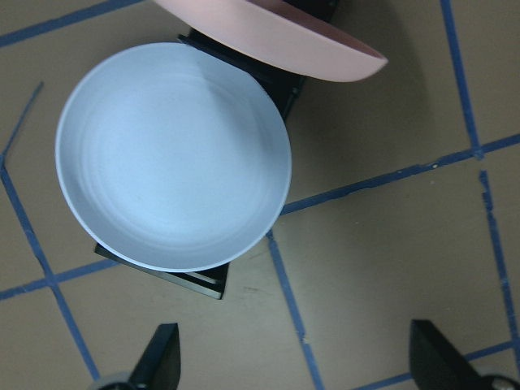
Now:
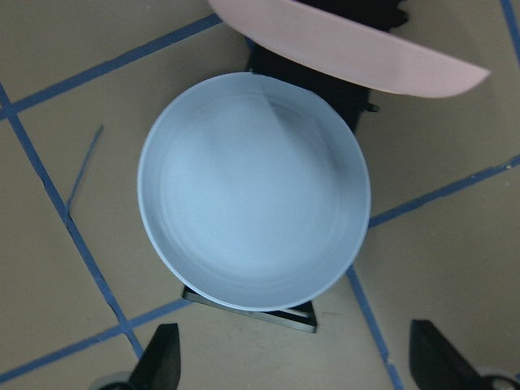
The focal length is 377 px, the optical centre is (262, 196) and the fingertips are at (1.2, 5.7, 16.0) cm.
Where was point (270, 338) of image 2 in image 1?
[191, 306]
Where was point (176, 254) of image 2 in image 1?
[92, 212]
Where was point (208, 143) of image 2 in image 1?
[138, 109]
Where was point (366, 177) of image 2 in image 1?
[289, 157]
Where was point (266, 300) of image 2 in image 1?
[177, 262]
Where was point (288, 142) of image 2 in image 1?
[219, 118]
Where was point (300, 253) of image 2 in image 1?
[220, 223]
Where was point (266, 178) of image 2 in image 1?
[194, 149]
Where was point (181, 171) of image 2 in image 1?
[107, 132]
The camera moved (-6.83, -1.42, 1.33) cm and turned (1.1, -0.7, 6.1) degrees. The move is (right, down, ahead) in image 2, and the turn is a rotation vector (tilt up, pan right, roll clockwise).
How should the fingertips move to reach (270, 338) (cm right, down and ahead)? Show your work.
In image 1: (191, 306)
Lens distortion: small
With the camera's turn undone = (191, 306) rotated by (-1.1, 0.7, -6.1) degrees = (208, 320)
Shift in x = 208 − 270 = -62 px
Pixels from centre = 208 − 262 = -54 px
Depth = (focal length × move right − pixels from centre × move ahead) / shift = (377 × (-6.83) − (-54) × 1.33) / (-62) = (-2574.91 − (-71.82)) / (-62) = -2503.09 / (-62) = 40.4 cm
Right of the camera = (x − centre x) × depth / focal length = (270 − 262) × 40.4 / 377 = 0.9 cm
Down from the camera = (y − centre y) × depth / focal length = (338 − 196) × 40.4 / 377 = 15.2 cm
From the fingertips = (right, down, depth) − fingertips = (0.9, 15.2, 40.4) − (1.2, 5.7, 16.0) = (-0.3, 9.5, 24.4) cm
Is that point where the fingertips would close? no
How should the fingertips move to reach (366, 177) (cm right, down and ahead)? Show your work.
In image 1: (289, 157)
Lens distortion: small
With the camera's turn undone = (289, 157) rotated by (-1.1, 0.7, -6.1) degrees = (290, 161)
Shift in x = 290 − 366 = -76 px
Pixels from centre = 290 − 262 = 28 px
Depth = (focal length × move right − pixels from centre × move ahead) / shift = (377 × (-6.83) − 28 × 1.33) / (-76) = (-2574.91 − 37.24) / (-76) = -2612.15 / (-76) = 34.4 cm
Right of the camera = (x − centre x) × depth / focal length = (366 − 262) × 34.4 / 377 = 9.5 cm
Down from the camera = (y − centre y) × depth / focal length = (177 − 196) × 34.4 / 377 = -1.7 cm
From the fingertips = (right, down, depth) − fingertips = (9.5, -1.7, 34.4) − (1.2, 5.7, 16.0) = (8.3, -7.4, 18.4) cm
Is that point where the fingertips would close? no
